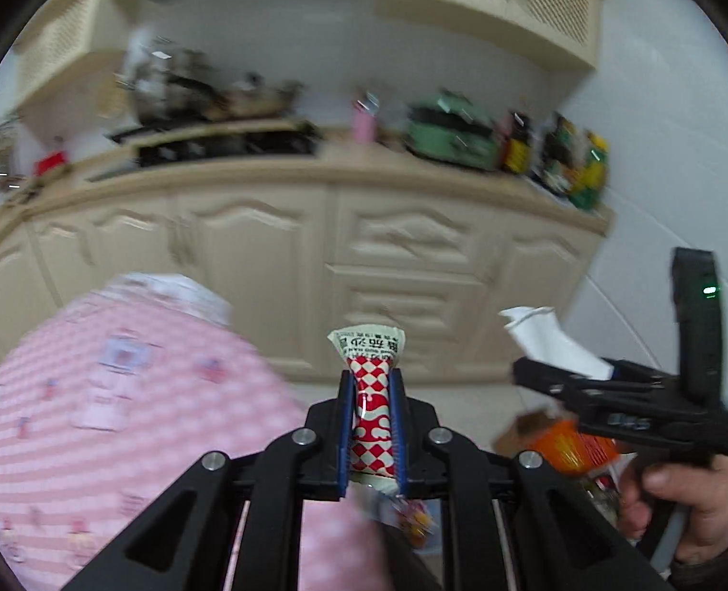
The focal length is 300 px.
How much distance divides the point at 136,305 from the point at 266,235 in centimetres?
40.6

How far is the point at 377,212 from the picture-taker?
648 millimetres

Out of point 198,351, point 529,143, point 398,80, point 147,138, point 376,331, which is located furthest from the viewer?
point 398,80

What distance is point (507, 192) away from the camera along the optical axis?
61.9 centimetres

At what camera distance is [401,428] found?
0.082 m

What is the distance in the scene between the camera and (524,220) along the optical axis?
2.156ft

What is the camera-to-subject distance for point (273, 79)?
858mm

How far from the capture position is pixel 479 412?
1030 millimetres

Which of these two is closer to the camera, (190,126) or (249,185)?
(249,185)

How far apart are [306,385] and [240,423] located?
0.888 meters

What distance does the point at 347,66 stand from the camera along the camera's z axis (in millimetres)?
847

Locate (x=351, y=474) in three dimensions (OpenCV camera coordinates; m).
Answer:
(-0.005, 0.064, 0.092)

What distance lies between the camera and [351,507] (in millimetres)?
165

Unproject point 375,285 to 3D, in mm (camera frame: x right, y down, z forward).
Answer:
(31, -25, 773)

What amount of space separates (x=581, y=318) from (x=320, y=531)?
3.235 feet

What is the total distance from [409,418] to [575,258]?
90.9 centimetres

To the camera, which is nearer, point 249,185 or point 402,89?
point 249,185

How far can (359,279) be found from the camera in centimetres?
75.9

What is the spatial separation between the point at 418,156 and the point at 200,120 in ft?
2.233

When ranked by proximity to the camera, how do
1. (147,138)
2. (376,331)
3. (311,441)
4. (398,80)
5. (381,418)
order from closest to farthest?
(311,441), (381,418), (376,331), (147,138), (398,80)

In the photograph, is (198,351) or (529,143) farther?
(529,143)

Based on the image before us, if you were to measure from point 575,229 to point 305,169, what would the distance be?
73.3cm

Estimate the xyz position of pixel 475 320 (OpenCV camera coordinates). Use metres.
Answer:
(0.346, 0.077, 0.866)
